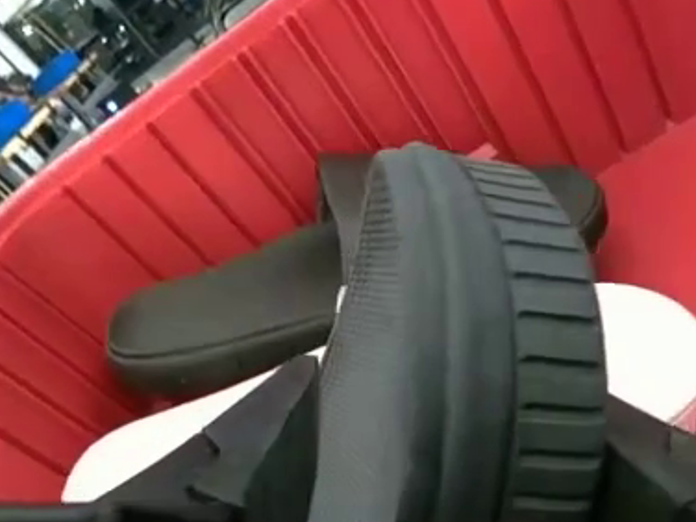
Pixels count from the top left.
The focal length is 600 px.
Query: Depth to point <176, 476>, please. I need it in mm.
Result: 63 millimeters.
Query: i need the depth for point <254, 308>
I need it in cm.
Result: 29.2 centimeters.
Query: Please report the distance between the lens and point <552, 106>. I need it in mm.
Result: 346 millimeters.
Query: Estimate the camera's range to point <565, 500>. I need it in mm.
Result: 69 millimeters.
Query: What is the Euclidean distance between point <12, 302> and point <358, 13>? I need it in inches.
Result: 9.2 inches.
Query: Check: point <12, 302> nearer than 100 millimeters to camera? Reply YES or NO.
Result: NO.
